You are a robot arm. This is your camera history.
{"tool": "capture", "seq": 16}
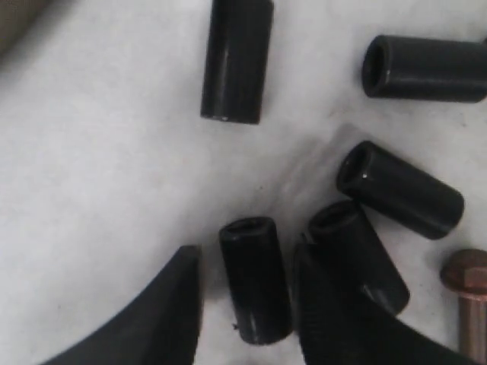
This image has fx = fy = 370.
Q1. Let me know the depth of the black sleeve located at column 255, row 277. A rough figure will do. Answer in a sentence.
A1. From where the picture was taken, the black sleeve located at column 255, row 277 is about 0.11 m away.

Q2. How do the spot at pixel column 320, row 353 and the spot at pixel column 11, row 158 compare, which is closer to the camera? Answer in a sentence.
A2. The spot at pixel column 320, row 353 and the spot at pixel column 11, row 158 differ in depth, and the closer of them is the spot at pixel column 320, row 353.

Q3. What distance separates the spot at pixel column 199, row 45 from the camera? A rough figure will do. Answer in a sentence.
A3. The spot at pixel column 199, row 45 sits 0.12 m from the camera.

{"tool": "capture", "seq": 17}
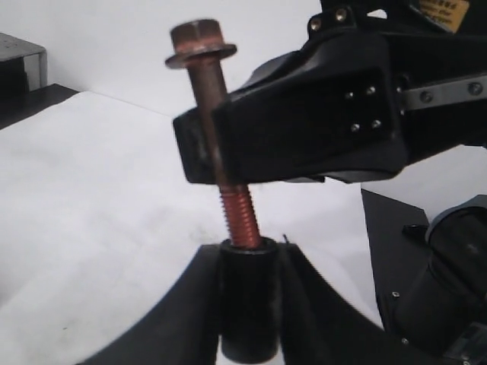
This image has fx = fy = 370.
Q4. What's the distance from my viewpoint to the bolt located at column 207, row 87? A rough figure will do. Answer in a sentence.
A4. The z-distance from the camera to the bolt located at column 207, row 87 is 0.10 m.

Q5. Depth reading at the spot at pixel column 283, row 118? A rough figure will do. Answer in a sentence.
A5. From the lens, the spot at pixel column 283, row 118 is about 0.11 m away.

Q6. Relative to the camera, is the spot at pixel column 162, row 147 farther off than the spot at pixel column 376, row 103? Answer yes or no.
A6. Yes.

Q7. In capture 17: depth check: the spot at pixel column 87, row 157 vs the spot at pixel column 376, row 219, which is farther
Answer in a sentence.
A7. Between the spot at pixel column 376, row 219 and the spot at pixel column 87, row 157, the one that lies farther from the camera is the spot at pixel column 376, row 219.

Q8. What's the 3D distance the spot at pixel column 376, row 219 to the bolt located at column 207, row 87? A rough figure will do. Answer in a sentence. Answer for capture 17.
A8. The estimated distance from the bolt located at column 207, row 87 to the spot at pixel column 376, row 219 is 0.61 m.

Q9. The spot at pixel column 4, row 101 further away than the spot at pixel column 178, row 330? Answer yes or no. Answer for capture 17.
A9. Yes.

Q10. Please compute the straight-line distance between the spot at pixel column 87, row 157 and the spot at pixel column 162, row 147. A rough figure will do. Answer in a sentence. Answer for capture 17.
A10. From the spot at pixel column 87, row 157 to the spot at pixel column 162, row 147 it is 0.13 m.

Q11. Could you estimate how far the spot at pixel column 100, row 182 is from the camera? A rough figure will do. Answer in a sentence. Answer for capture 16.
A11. The spot at pixel column 100, row 182 appears at a camera distance of 0.12 m.

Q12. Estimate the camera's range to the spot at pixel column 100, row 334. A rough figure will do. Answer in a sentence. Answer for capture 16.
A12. The scene depth at the spot at pixel column 100, row 334 is 0.07 m.

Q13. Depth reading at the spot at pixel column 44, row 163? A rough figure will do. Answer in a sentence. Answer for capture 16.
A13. Looking through the camera, the spot at pixel column 44, row 163 is about 0.12 m away.

